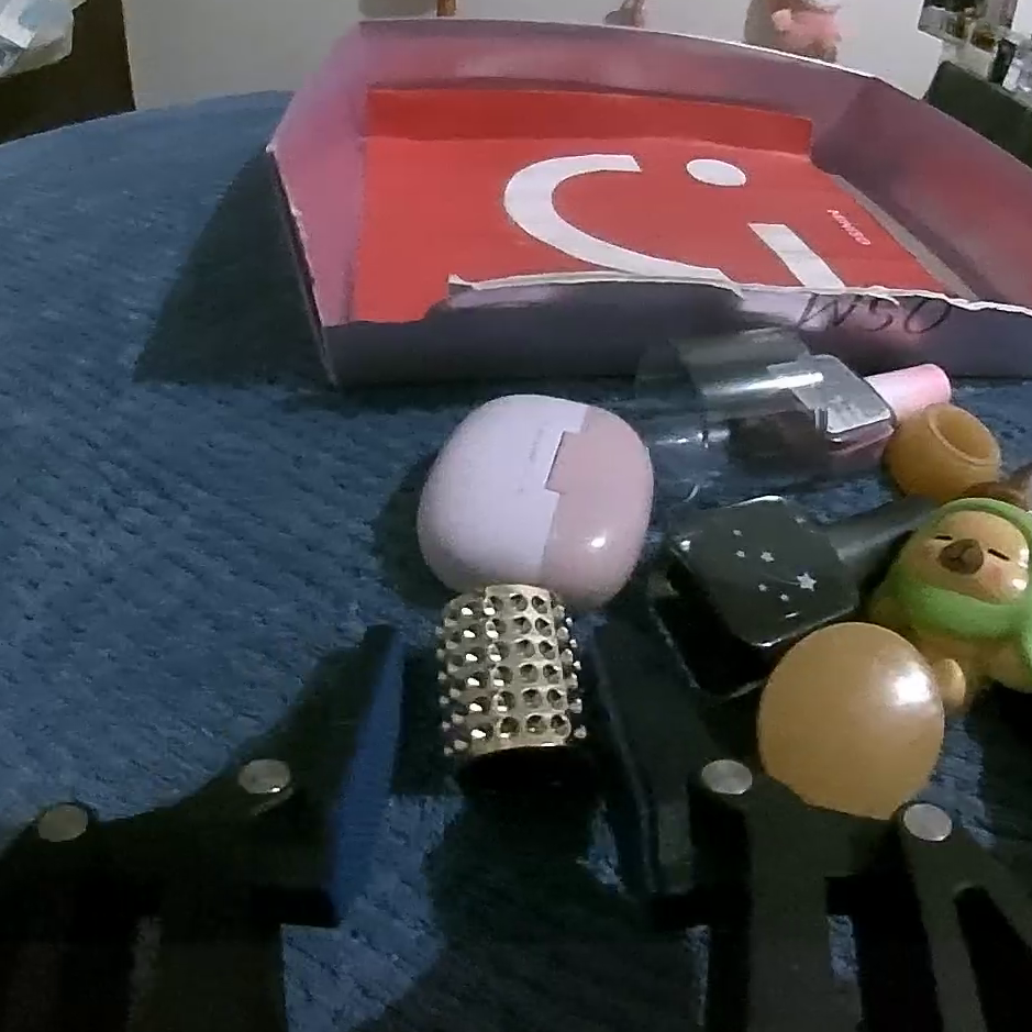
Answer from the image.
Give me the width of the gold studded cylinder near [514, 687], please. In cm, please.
2.4 centimetres
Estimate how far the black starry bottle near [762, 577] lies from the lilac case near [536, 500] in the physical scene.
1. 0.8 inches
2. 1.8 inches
2
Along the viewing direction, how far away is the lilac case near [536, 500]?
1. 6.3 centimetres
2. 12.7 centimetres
2
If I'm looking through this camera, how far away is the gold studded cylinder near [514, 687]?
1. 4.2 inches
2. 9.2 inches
1
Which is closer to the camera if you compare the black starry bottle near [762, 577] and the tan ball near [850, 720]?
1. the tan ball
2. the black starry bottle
1
